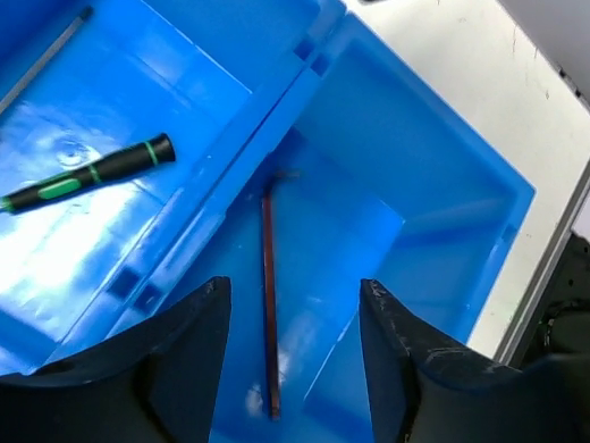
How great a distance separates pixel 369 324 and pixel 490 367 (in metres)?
0.050

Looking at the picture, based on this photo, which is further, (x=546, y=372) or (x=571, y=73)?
(x=571, y=73)

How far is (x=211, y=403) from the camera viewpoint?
12.5cm

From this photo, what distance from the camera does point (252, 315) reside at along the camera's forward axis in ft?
0.987

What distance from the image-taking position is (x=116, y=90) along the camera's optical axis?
0.288 meters

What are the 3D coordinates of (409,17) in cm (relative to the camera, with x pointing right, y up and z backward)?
(10.0, 17.7, -39.0)

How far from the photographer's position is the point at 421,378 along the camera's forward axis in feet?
0.218

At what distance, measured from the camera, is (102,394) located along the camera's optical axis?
0.201 feet

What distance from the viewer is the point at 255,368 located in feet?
0.974

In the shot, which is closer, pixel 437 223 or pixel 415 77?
pixel 415 77

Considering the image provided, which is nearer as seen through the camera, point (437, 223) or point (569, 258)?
point (437, 223)

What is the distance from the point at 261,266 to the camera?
308mm

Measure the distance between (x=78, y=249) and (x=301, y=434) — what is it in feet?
0.594

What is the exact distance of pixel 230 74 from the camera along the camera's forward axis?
31.8cm

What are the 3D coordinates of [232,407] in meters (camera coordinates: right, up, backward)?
(-0.041, -0.121, -0.287)

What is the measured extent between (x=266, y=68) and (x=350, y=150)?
80mm

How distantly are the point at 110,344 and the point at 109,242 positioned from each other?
200 millimetres
